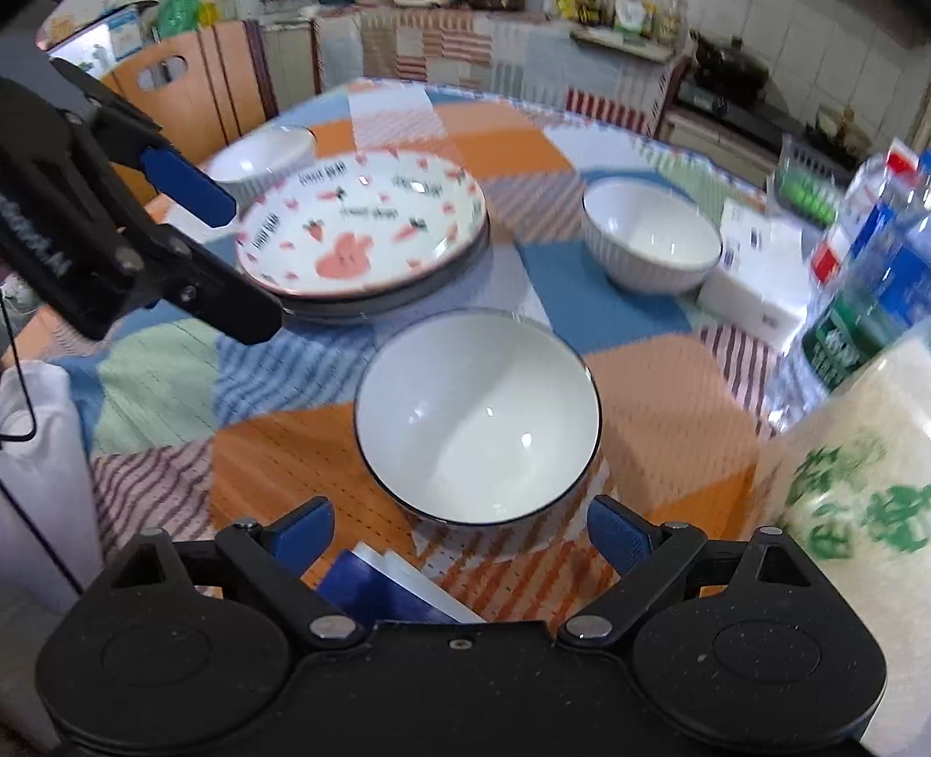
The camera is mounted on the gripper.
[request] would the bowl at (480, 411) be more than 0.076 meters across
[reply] Yes.
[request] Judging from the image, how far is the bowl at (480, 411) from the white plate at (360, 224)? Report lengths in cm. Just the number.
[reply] 20
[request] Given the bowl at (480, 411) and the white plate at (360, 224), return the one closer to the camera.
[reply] bowl
